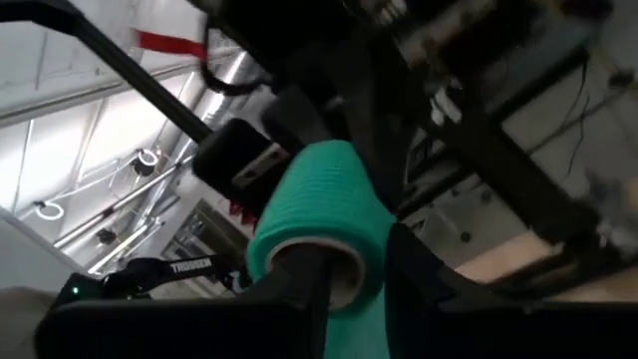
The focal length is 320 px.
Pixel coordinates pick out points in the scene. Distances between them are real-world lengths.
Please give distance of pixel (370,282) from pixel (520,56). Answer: 108 centimeters
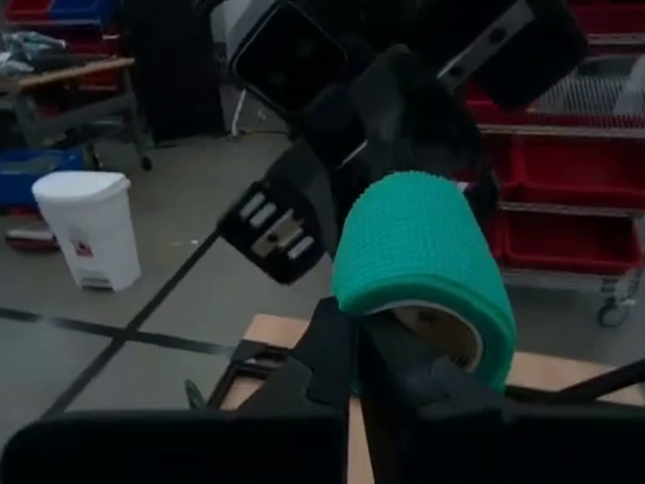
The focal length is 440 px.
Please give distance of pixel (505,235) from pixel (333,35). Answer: 204 centimeters
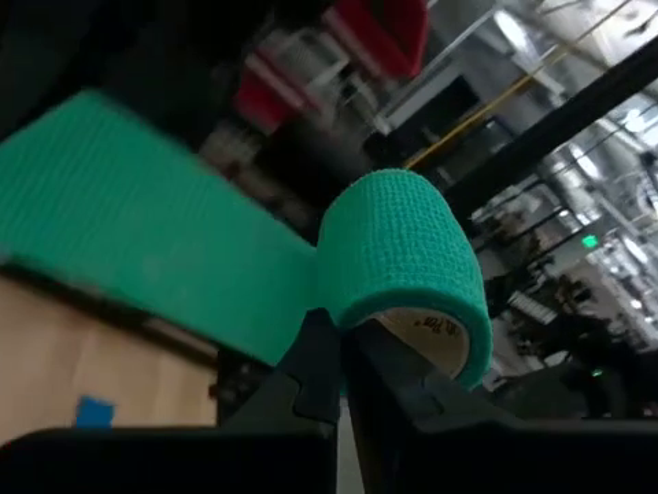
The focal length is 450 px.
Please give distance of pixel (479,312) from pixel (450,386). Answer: 4 centimeters
